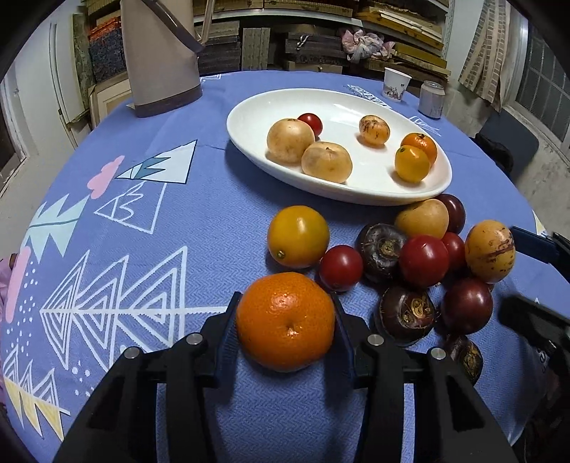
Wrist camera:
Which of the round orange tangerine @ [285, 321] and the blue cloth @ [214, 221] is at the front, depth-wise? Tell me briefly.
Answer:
the round orange tangerine
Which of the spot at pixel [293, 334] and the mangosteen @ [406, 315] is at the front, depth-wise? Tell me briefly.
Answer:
the spot at pixel [293, 334]
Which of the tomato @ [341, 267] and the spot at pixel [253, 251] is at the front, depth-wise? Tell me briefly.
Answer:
the tomato @ [341, 267]
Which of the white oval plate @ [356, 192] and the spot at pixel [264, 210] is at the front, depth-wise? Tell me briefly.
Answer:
the white oval plate @ [356, 192]
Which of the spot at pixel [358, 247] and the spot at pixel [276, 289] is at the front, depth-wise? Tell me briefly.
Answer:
the spot at pixel [276, 289]
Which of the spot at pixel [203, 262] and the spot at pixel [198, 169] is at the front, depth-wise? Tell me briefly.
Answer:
the spot at pixel [203, 262]
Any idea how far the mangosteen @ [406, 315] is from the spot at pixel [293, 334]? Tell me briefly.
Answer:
approx 0.067 m
